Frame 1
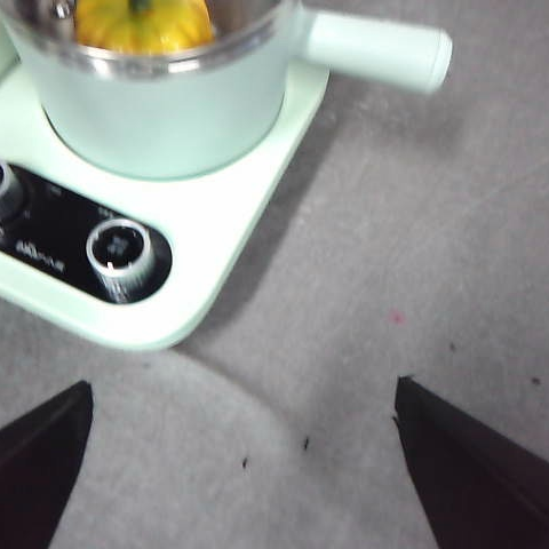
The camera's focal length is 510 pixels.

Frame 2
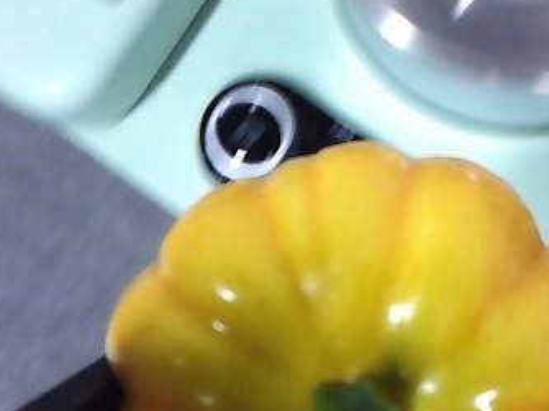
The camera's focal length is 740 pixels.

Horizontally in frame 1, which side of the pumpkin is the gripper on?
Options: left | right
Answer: right
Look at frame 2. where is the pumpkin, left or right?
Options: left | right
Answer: right
